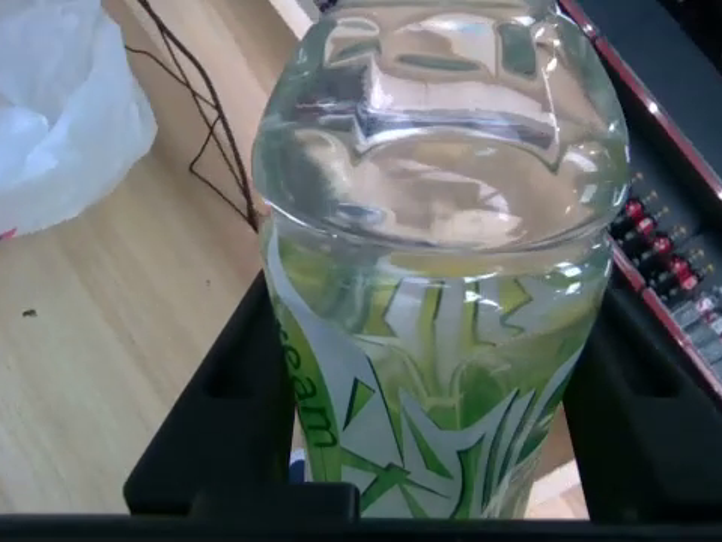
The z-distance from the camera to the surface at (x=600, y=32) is 171.4 cm.
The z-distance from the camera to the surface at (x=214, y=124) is 51.8 cm.
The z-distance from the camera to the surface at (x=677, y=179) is 169.9 cm.
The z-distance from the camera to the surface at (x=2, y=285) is 24.9 cm.
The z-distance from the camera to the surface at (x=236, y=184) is 49.4 cm.
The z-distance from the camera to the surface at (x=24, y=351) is 23.4 cm.
